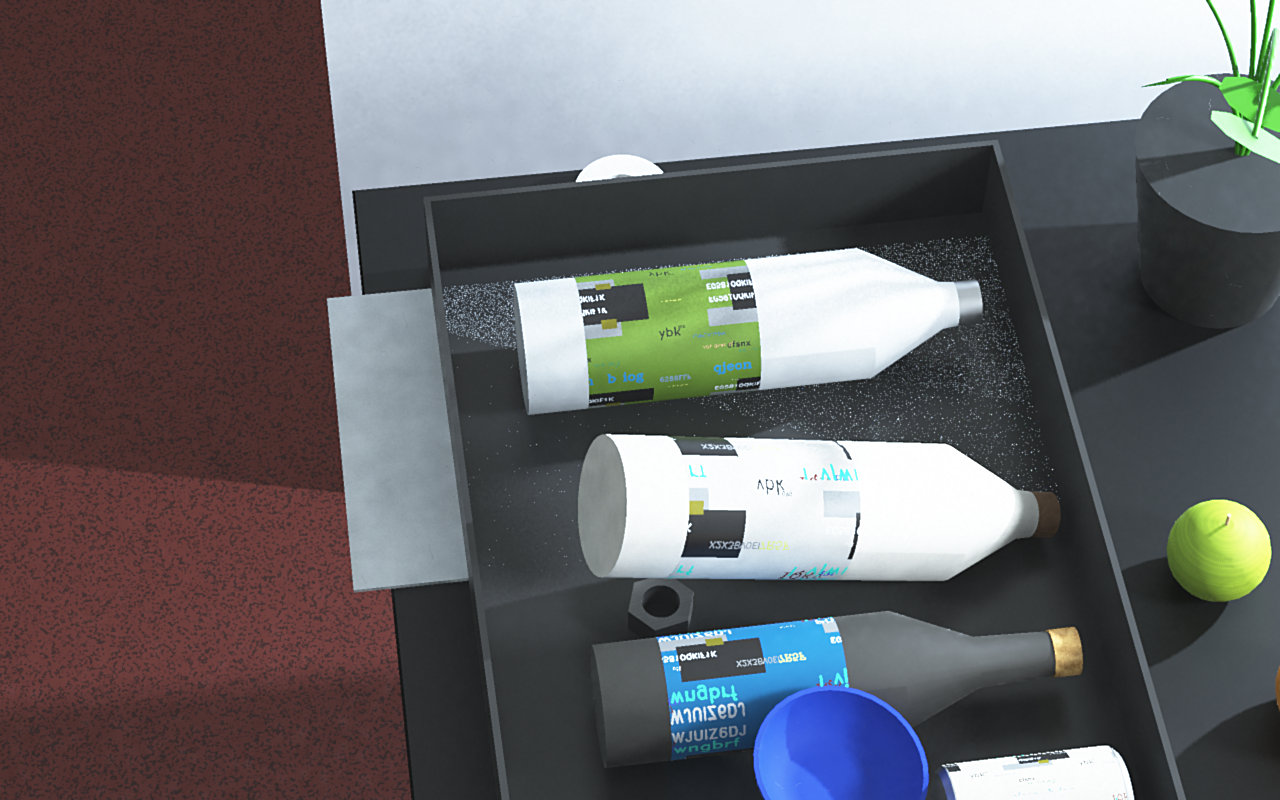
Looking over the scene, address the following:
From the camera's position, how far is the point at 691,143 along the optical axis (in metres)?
2.570

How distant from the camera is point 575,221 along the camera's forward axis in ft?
6.814

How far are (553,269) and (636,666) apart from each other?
0.384 meters

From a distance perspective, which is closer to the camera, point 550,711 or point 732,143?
point 550,711

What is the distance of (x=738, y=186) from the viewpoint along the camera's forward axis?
207.2 centimetres

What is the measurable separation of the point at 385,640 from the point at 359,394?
2.720ft

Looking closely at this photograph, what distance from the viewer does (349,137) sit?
2.507m

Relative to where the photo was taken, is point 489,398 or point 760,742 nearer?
point 760,742

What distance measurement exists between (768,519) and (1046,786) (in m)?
0.233

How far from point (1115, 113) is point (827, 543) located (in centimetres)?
88.3

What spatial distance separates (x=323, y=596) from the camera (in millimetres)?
2853

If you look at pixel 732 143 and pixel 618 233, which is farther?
pixel 732 143

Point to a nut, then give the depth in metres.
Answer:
(660, 594), 1.924 metres

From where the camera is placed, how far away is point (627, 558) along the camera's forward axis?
181.5 cm

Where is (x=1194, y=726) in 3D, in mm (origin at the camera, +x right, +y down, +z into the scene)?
(349, 205, 1884)

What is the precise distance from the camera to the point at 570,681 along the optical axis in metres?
1.895

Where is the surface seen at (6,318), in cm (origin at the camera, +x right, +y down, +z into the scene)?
(-64.5, -8.3, 305.0)

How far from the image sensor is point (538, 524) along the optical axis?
1.967 metres
